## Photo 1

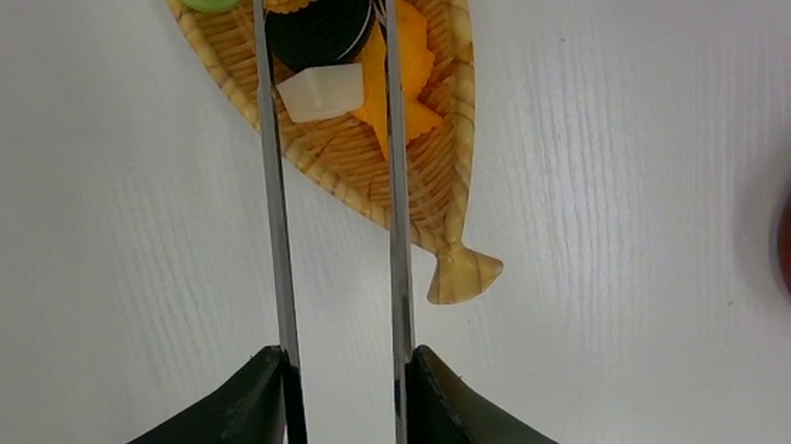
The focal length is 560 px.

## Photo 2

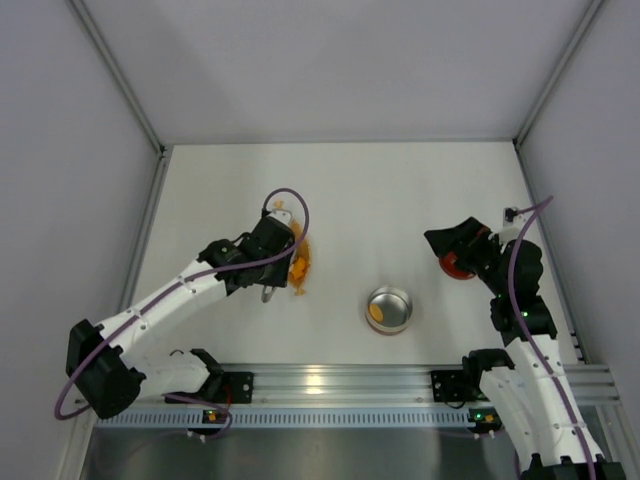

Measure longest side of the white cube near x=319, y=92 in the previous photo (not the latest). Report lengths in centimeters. 3.2
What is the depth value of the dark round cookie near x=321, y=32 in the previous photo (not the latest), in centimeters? 21.1
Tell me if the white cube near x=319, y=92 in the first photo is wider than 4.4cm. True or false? false
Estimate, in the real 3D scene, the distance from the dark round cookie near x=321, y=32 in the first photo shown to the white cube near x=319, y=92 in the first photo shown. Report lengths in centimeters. 2.3
